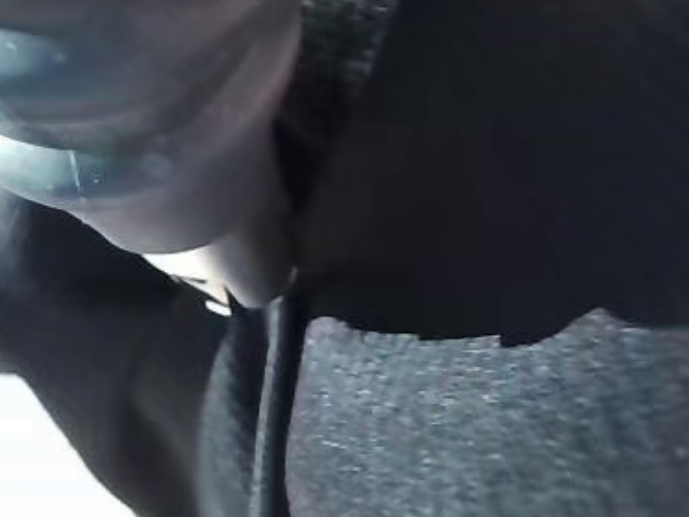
> Given point (352, 362) and point (10, 130), return the one farther from the camera.
Point (352, 362)
> Can you tell how far point (352, 484) is from the camera?
7.4 cm
> quick check: point (150, 169) or point (286, 364) closer to cam?
Point (150, 169)
